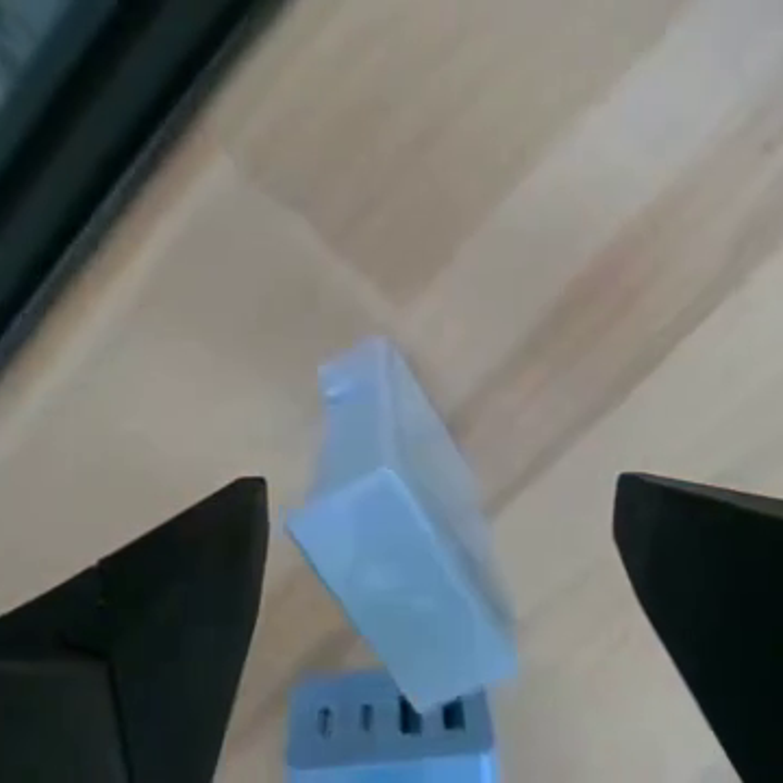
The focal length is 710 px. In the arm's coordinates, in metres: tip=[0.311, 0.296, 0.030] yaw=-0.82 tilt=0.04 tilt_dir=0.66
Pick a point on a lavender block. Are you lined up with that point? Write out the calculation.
Lavender block: pixel (392, 542)
Where the gripper would land: (452, 508)
Error right in the picture ≈ -0.009 m
Error up in the picture ≈ 0.007 m (measured in the arm's xy plane; from this camera angle, the point appears below the landing spot)
Picture right, in the arm's axes = (cos(yaw), sin(yaw)) = (cos(-0.82), sin(-0.82)) = (0.682, -0.731)
Picture up, in the arm's axes = (-sin(yaw), cos(yaw)) = (0.731, 0.682)
Move = error right · picture right + error up · picture up = -0.009 · (0.682, -0.731) + 0.007 · (0.731, 0.682) = (-0.001, 0.011) m
New position = tip + move = (0.311, 0.296) + (-0.001, 0.011) = (0.310, 0.307) m
Distance to move = √((-0.001)² + 0.011²) = 0.011 m
Lined up (within 0.02 m)? 0.011 < 0.02, so yes
